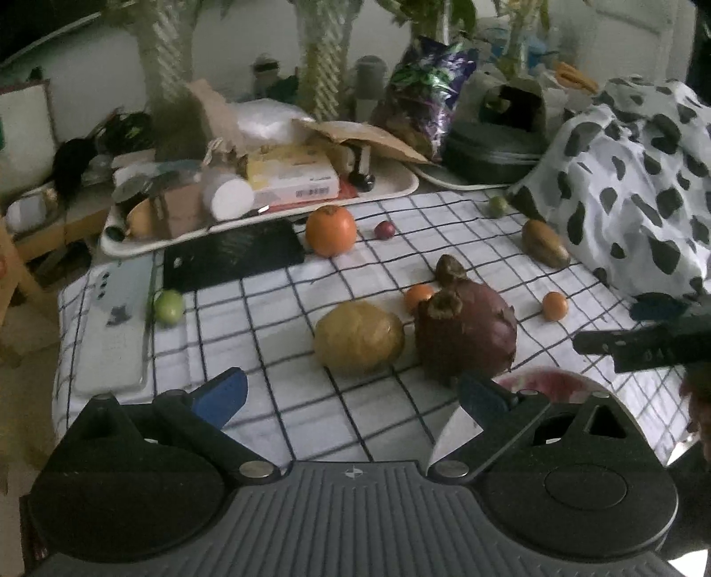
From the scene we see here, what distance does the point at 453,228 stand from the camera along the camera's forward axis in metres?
0.39

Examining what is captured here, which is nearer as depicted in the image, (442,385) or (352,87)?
(442,385)

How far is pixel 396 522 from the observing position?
0.05m

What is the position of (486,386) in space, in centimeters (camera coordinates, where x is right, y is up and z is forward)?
(4.8, -3.2, 10.8)

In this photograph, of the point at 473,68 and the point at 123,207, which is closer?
the point at 123,207

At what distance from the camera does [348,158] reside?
1.407 ft

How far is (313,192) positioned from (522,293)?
266 millimetres

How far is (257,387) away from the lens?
9.02 inches

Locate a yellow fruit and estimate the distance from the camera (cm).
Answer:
(358, 336), 21.3 cm

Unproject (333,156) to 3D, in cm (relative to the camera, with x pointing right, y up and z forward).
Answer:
(-2.7, 19.5, 43.4)

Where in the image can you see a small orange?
(418, 296)

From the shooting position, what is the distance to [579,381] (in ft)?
0.69

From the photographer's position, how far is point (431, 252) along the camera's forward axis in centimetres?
35.0

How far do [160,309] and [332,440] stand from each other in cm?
17.7

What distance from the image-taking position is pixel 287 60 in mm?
736

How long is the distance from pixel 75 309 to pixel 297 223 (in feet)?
0.90

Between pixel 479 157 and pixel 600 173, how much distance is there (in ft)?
0.67

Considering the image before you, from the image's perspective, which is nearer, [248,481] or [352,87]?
[248,481]

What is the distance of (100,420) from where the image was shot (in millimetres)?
68
